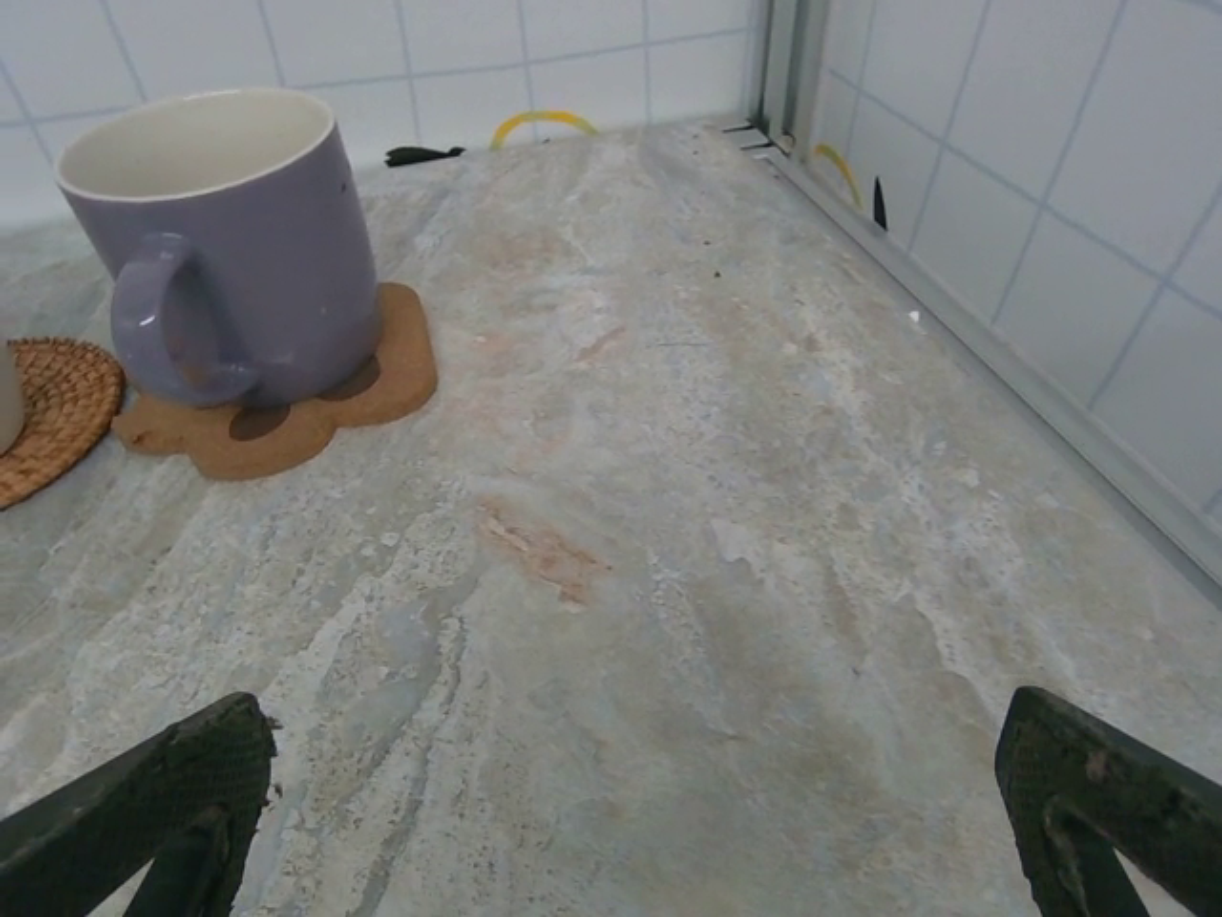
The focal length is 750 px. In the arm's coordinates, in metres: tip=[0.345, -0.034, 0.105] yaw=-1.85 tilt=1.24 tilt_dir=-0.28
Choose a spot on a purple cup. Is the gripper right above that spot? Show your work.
Purple cup: pixel (237, 241)
Where the gripper would land: below the image
Gap right in the image: about -0.120 m
Gap up in the image: about 0.163 m
Image right, in the arm's axes = (cos(yaw), sin(yaw)) = (cos(-1.85), sin(-1.85)) = (-0.276, -0.961)
Image up, in the arm's axes = (-sin(yaw), cos(yaw)) = (0.961, -0.276)
Move = gap right * image right + gap up * image up = -0.120 * (-0.276, -0.961) + 0.163 * (0.961, -0.276) = (0.190, 0.070) m
Target = tip + move = (0.345, -0.034) + (0.190, 0.070) = (0.535, 0.036) m
Length of the move = sqrt(0.190^2 + 0.070^2) = 0.202 m
Lined up (within 0.02 m)? 0.202 >= 0.02, so no
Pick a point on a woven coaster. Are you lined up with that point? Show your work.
Woven coaster: pixel (42, 411)
Where the gripper would land: below the image
Gap right in the image: about -0.226 m
Gap up in the image: about 0.169 m
Image right, in the arm's axes = (cos(yaw), sin(yaw)) = (cos(-1.85), sin(-1.85)) = (-0.276, -0.961)
Image up, in the arm's axes = (-sin(yaw), cos(yaw)) = (0.961, -0.276)
Move = gap right * image right + gap up * image up = -0.226 * (-0.276, -0.961) + 0.169 * (0.961, -0.276) = (0.225, 0.171) m
Target = tip + move = (0.345, -0.034) + (0.225, 0.171) = (0.570, 0.137) m
Length of the move = sqrt(0.225^2 + 0.171^2) = 0.283 m
Lined up (within 0.02 m)? 0.283 >= 0.02, so no
